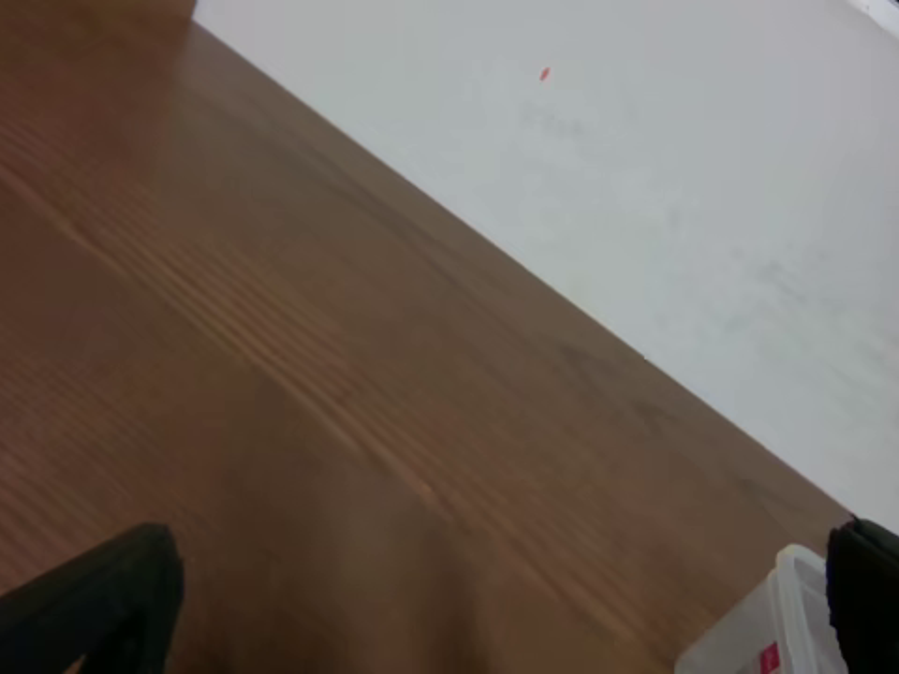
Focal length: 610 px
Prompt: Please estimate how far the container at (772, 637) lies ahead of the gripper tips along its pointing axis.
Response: 10.9 cm

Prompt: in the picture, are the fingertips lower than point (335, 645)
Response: no

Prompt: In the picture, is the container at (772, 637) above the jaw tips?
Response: no

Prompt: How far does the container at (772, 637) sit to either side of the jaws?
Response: 10.8 cm right

